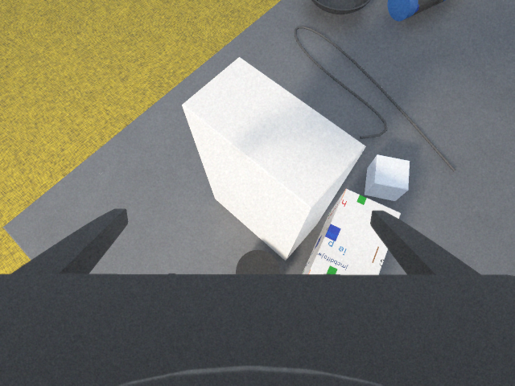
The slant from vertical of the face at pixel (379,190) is 0 deg.
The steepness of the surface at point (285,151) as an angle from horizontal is 0 deg.
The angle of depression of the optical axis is 68 deg.
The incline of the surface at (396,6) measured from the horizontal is 90 deg.
